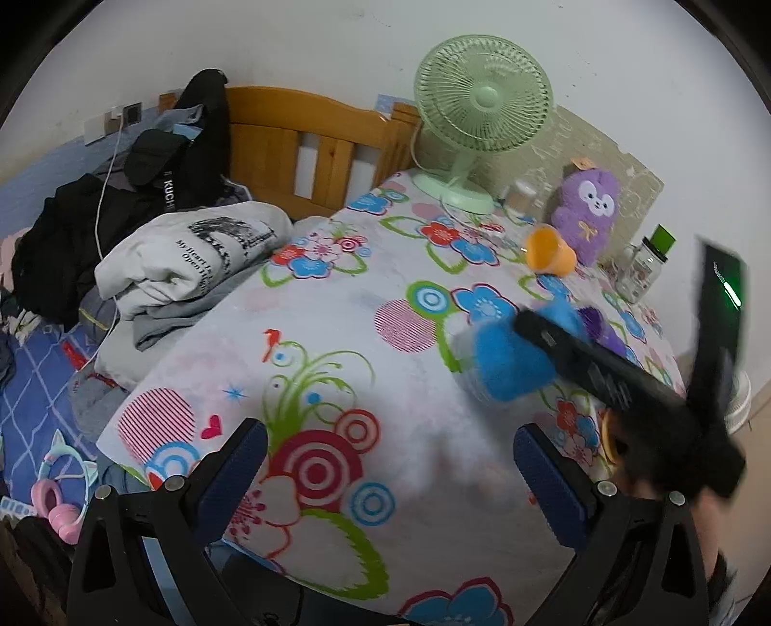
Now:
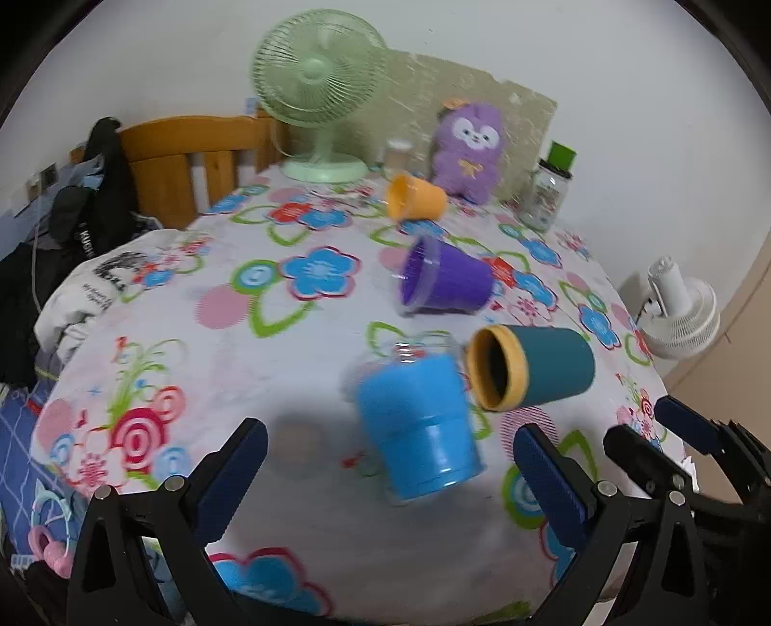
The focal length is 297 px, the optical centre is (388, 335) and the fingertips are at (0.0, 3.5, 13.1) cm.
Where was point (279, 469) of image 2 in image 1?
[480, 505]
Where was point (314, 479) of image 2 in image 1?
[508, 514]
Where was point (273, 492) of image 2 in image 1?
[475, 526]
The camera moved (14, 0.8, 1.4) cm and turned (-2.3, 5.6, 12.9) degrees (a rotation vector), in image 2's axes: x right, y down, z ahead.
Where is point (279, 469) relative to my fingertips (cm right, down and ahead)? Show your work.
In image 1: (480, 505)
Lens distortion: too large to triangulate
Depth by eye ≈ 16.5 cm
Right of the camera ≈ -6.9 cm
Down from the camera ≈ 8.5 cm
Offset = (right, down, depth) − fingertips = (-6.9, 8.5, 16.5) − (0.0, 3.5, 13.1) = (-6.9, 5.0, 3.4) cm
If I closed now, would that point be between the fingertips? no
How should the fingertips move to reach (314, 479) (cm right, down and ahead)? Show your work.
In image 1: (508, 514)
Lens distortion: too large to triangulate
Depth by eye ≈ 16.5 cm
Right of the camera ≈ -4.6 cm
Down from the camera ≈ 9.0 cm
Offset = (right, down, depth) − fingertips = (-4.6, 9.0, 16.5) − (0.0, 3.5, 13.1) = (-4.6, 5.5, 3.4) cm
If I closed now, would that point be between the fingertips? no
